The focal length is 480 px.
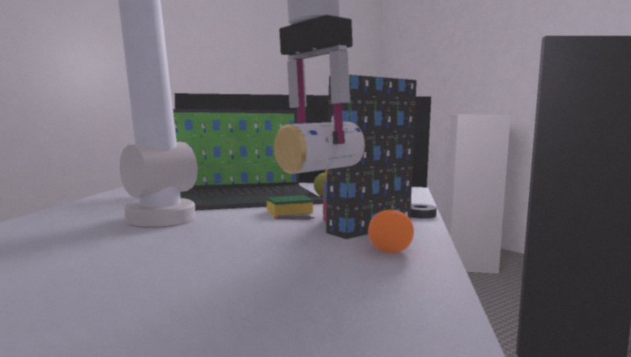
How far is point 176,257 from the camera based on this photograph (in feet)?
2.45

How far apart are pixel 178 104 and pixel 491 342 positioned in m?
1.46

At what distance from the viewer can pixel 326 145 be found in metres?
0.65

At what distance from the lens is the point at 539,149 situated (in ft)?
6.81

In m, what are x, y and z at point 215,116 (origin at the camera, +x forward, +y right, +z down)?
(1.313, -0.273, -0.167)

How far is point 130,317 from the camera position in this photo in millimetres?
536

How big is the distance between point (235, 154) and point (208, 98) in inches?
17.78

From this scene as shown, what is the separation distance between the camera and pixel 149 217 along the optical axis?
91.8 cm

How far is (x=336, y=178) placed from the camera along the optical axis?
867mm

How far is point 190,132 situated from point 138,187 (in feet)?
1.30

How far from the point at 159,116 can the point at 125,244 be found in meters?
0.26

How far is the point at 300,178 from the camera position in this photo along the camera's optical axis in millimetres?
1687

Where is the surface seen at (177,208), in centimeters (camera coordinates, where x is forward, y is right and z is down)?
(94.1, -26.8, 5.8)

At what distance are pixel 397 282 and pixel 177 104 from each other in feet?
4.22

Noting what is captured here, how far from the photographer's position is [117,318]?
1.749 ft

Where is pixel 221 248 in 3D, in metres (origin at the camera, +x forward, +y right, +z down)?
(0.801, -0.156, 0.115)

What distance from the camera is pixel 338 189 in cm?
86.6

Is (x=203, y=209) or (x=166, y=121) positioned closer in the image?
(x=166, y=121)
